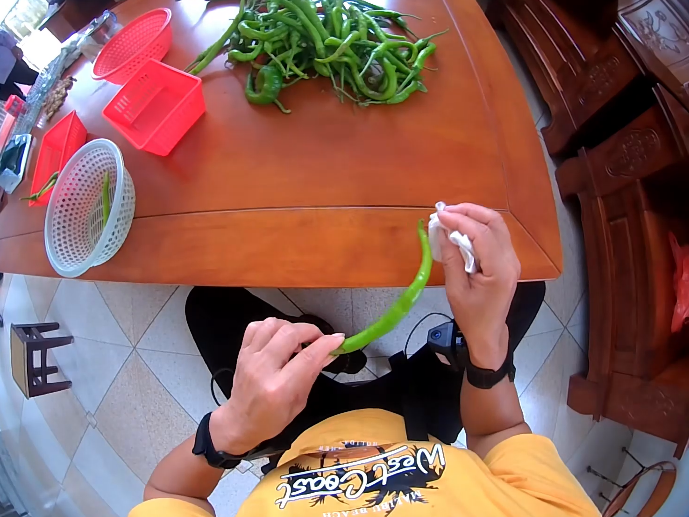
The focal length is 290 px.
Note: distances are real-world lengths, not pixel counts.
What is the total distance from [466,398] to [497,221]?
0.238 metres

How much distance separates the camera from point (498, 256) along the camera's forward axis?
0.655 feet

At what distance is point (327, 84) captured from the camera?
33.0 cm

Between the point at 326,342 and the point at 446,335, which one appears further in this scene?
the point at 446,335

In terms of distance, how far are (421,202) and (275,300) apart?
0.618 m

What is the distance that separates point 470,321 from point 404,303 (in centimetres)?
6.0

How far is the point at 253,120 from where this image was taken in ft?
1.075

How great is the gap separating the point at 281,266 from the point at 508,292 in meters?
0.221

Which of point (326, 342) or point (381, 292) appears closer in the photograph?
point (326, 342)

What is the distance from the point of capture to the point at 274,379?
0.656 feet

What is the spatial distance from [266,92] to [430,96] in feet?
0.706

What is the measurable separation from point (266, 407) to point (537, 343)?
3.439ft

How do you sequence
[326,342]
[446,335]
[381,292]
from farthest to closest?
[381,292], [446,335], [326,342]

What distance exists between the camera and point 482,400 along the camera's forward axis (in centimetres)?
30.0

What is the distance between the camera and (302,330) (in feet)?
0.744

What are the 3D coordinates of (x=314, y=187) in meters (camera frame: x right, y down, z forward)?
(-0.033, -0.079, 0.309)

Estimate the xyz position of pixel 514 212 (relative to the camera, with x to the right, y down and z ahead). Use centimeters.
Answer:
(21.0, -5.6, 30.7)

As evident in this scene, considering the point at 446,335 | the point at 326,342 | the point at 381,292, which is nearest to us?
the point at 326,342

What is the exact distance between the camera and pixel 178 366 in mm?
794

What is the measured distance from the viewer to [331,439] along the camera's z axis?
0.335m

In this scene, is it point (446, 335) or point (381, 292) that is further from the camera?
point (381, 292)

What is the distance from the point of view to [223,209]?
0.304 metres

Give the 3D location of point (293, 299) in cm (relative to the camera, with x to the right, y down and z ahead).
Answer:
(-15.3, 12.3, 84.9)
